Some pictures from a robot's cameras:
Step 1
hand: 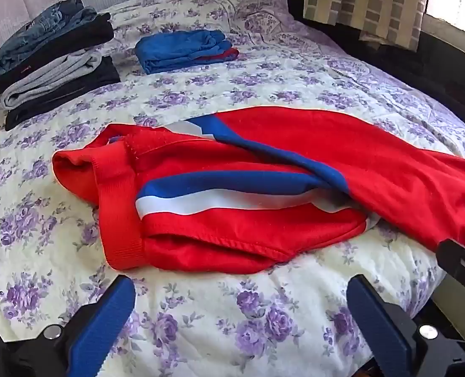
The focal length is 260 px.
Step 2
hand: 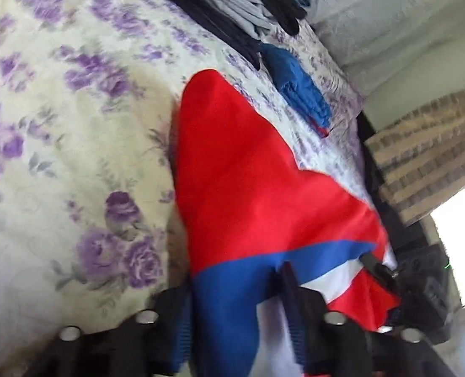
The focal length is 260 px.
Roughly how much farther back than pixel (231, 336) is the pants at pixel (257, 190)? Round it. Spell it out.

Four centimetres

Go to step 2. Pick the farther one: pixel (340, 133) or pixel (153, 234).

Pixel (340, 133)

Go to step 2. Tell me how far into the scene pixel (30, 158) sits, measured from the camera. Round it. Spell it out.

Eight centimetres

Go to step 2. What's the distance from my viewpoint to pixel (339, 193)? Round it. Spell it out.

Nineteen centimetres

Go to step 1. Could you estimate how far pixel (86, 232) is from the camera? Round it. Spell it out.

Twenty-one centimetres

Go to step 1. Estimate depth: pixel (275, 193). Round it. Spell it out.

Twenty-one centimetres

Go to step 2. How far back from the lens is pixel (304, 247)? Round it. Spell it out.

Fourteen centimetres

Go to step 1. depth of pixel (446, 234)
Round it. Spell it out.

Twenty centimetres

